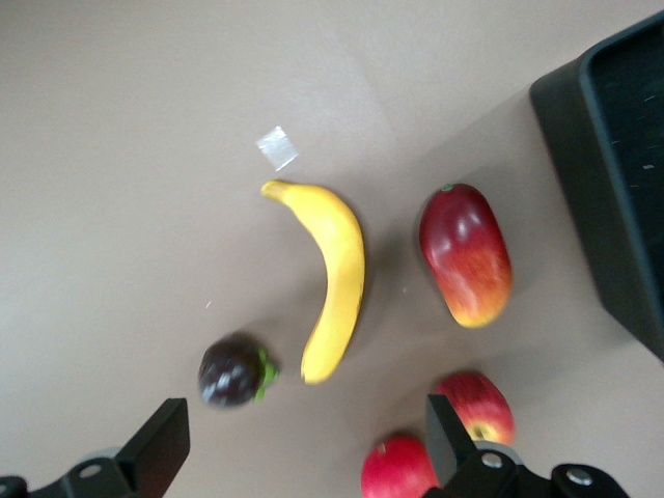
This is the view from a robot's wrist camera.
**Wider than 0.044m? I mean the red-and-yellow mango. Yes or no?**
yes

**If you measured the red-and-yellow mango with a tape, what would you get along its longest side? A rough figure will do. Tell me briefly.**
Maybe 0.11m.

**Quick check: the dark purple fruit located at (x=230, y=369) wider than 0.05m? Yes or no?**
yes

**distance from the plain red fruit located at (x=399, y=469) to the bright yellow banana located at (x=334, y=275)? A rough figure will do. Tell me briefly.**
Straight line: 0.19m.

